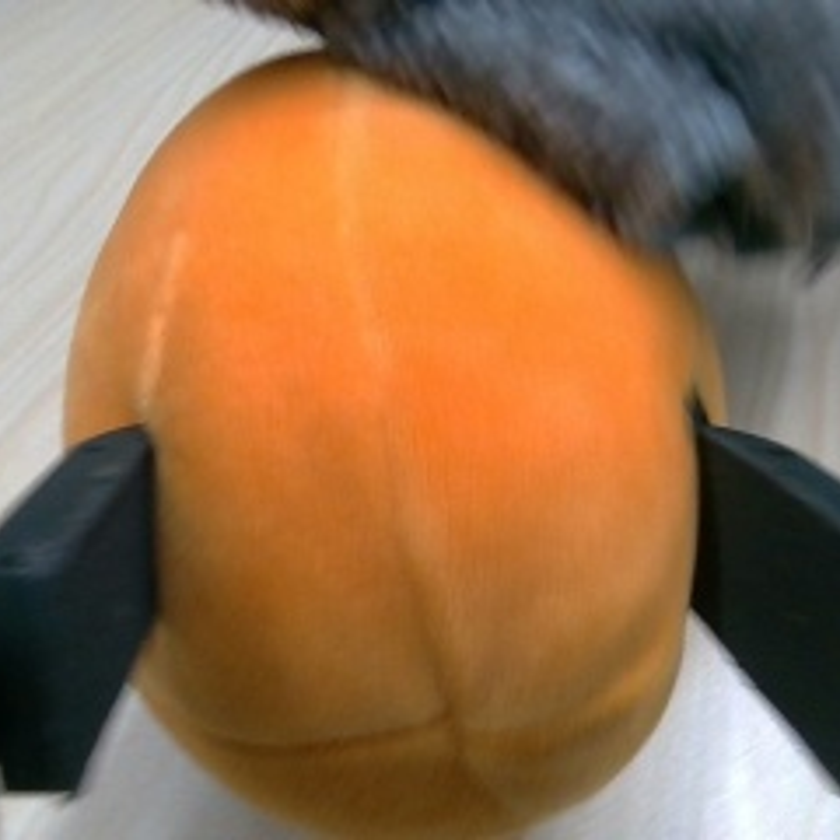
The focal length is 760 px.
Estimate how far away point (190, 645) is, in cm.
8.5
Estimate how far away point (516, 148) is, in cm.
9.9
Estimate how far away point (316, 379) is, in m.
0.079
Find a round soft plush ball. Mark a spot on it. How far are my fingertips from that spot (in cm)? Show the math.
Where the fingertips would meet: pixel (421, 470), depth ≈ 11.4 cm
Round soft plush ball: pixel (404, 509), depth ≈ 7.8 cm
Ahead = object depth - fingertip depth = 7.8 - 11.4 = -3.6 cm
Right of the fingertips ≈ -0.5 cm
Down from the fingertips ≈ 0.2 cm
Straight-line distance = √(ahead² + right² + down²) = √((-3.6)² + (-0.5)² + 0.2²) = 3.6 cm
